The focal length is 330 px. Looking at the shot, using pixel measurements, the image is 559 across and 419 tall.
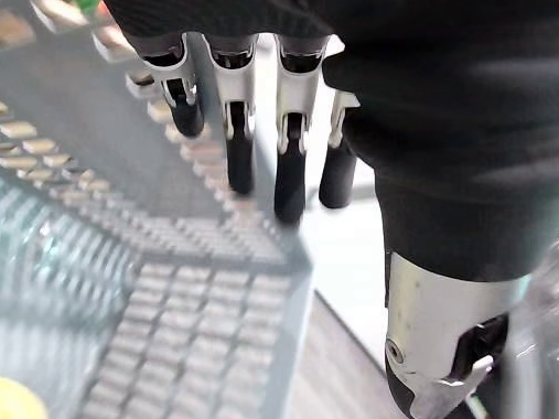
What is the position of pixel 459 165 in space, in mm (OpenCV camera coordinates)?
(34, -8, 64)

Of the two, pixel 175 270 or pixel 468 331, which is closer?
pixel 468 331

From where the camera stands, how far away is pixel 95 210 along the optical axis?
285 mm

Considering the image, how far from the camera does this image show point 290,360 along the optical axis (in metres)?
0.27

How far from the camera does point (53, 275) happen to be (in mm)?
292

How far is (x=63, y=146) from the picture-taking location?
8.61 inches

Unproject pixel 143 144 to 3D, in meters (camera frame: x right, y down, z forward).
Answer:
(-0.086, -0.041, 0.212)

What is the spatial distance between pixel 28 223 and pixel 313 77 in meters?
0.28

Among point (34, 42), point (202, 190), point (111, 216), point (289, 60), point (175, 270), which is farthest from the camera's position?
point (175, 270)

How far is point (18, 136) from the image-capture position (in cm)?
21.2

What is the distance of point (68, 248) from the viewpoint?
305mm

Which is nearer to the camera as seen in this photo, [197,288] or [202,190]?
[202,190]

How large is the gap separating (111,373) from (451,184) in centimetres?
34.3

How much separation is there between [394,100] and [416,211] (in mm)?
27

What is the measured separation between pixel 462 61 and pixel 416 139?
1.6cm

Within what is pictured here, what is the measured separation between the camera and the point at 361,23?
58mm

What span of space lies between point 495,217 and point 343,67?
0.140ft

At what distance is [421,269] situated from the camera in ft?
0.28

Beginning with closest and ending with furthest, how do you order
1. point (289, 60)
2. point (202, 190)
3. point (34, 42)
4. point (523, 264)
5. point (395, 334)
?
point (523, 264), point (395, 334), point (289, 60), point (34, 42), point (202, 190)

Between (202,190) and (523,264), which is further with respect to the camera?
(202,190)

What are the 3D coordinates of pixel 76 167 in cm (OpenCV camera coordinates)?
(-14.5, -3.0, 23.9)

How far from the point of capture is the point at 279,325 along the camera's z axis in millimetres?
294

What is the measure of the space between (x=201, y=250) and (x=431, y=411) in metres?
0.25
